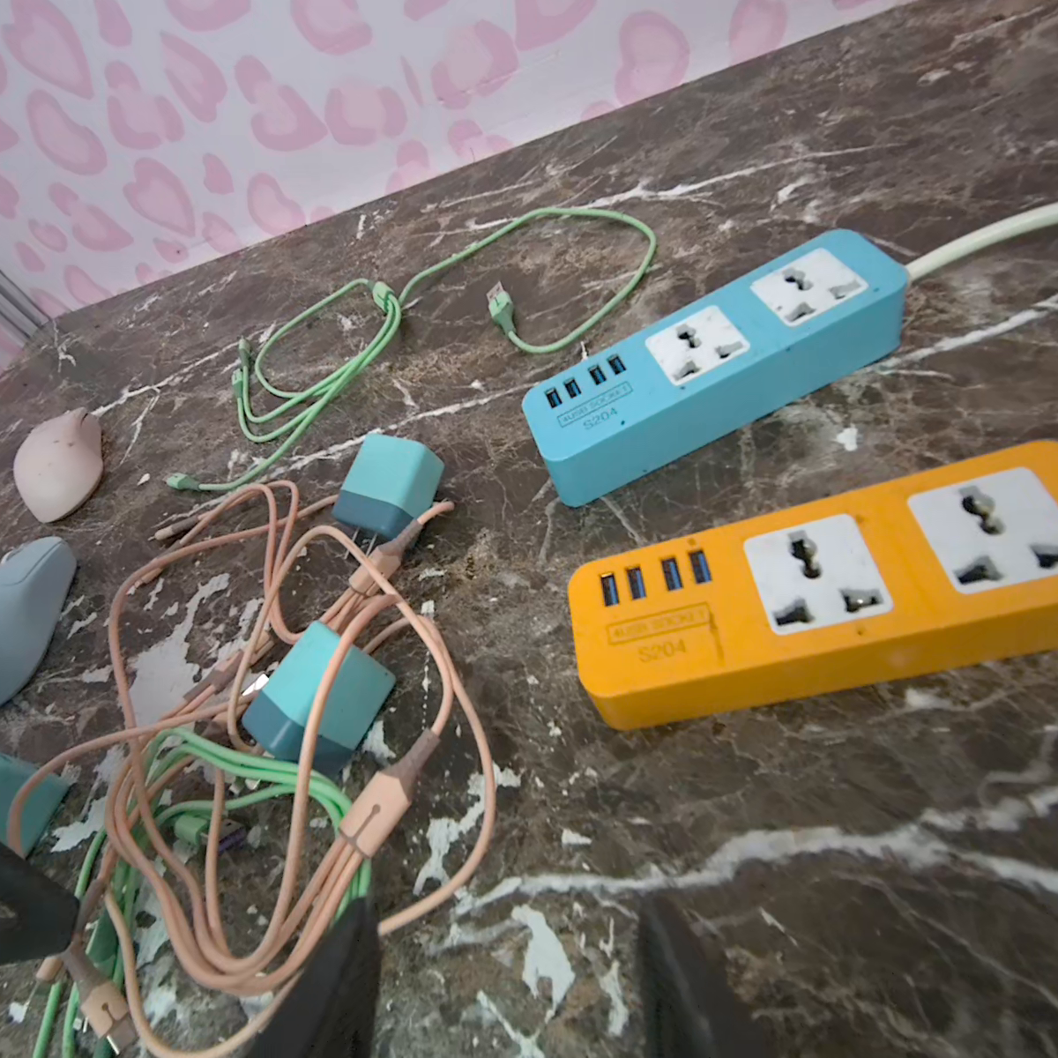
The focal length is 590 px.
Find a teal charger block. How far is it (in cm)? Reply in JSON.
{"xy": [394, 475], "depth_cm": 28.5}
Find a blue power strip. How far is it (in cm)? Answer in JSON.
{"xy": [805, 321], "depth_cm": 24.0}
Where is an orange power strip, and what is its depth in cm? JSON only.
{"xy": [994, 556], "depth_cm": 16.9}
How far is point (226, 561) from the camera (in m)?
0.347
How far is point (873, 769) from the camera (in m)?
0.179
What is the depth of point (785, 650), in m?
0.177
